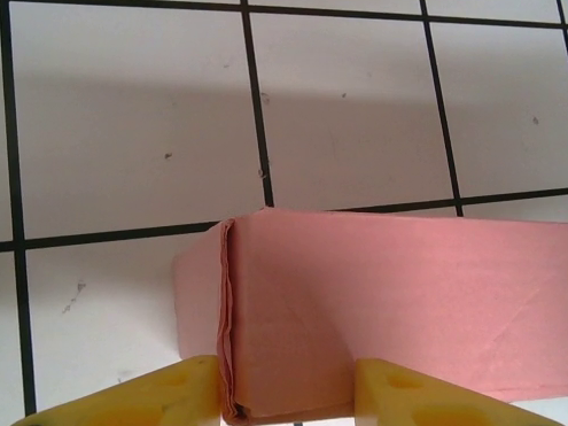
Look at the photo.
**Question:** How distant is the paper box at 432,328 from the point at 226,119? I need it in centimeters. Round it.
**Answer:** Between the point at 226,119 and the paper box at 432,328, the distance is 13 cm.

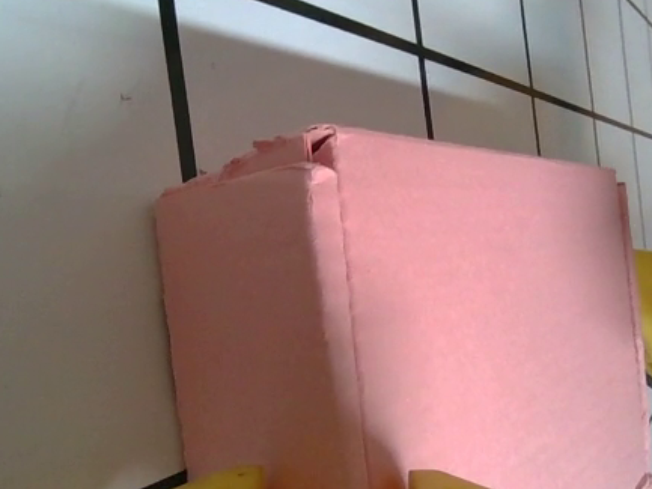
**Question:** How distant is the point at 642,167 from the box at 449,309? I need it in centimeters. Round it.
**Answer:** Between the box at 449,309 and the point at 642,167, the distance is 40 cm.

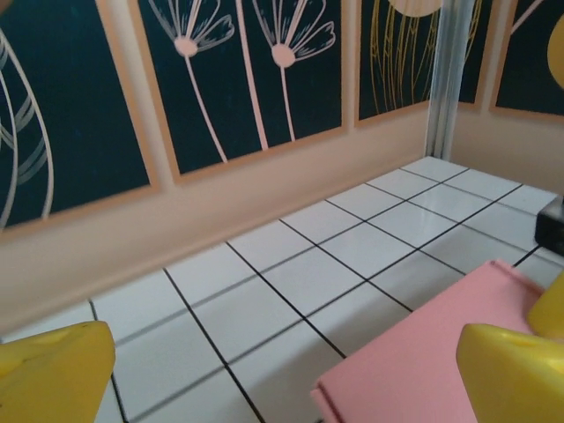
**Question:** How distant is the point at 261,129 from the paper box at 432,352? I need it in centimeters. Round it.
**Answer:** Between the paper box at 432,352 and the point at 261,129, the distance is 42 cm.

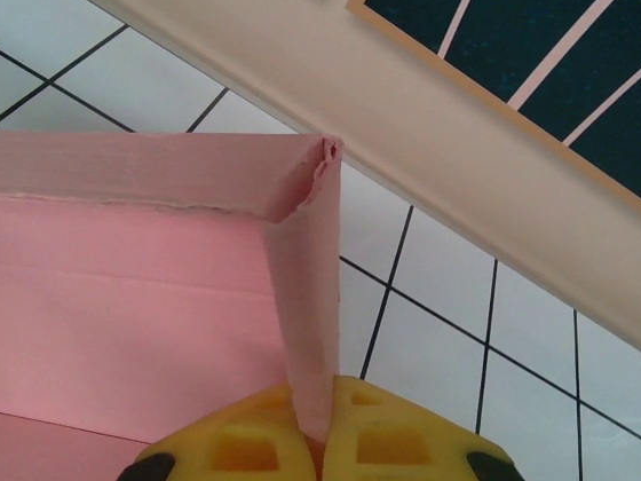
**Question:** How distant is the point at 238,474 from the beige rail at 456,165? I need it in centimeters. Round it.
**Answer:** Between the beige rail at 456,165 and the point at 238,474, the distance is 40 cm.

